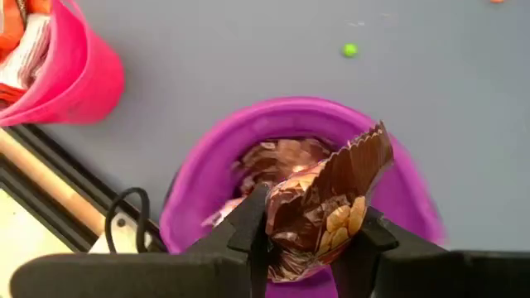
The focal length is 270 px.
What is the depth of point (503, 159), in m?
0.29
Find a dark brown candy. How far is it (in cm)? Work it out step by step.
Location: (319, 201)
Opposite edges: (307, 168), (349, 239)
Size in pixels = sqrt((349 - 307)**2 + (239 - 168)**2) = 82 px
True size ~ 2.2 cm
Depth = focal length * true size / size in pixels = 270 * 2.2 / 82 = 7.2 cm
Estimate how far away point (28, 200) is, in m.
0.31
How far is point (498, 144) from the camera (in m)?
0.29
